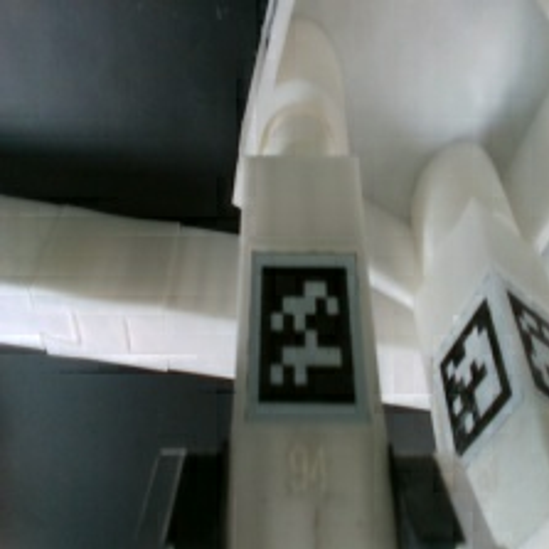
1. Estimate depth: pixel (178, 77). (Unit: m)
0.15
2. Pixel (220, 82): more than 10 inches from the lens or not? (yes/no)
No.
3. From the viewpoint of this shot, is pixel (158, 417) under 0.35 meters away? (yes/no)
Yes.
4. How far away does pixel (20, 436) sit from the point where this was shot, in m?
0.24
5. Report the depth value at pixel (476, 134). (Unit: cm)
14
